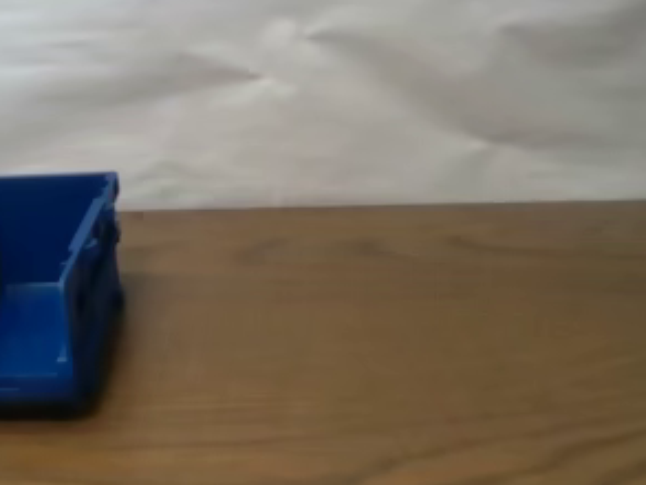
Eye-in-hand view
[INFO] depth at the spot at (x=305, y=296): 488 millimetres.
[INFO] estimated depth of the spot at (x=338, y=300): 483 millimetres.
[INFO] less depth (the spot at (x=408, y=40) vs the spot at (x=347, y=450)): The spot at (x=347, y=450).
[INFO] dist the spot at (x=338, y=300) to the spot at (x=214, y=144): 185 millimetres.
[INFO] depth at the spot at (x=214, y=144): 587 millimetres.
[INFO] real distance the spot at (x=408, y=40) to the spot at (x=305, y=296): 217 millimetres.
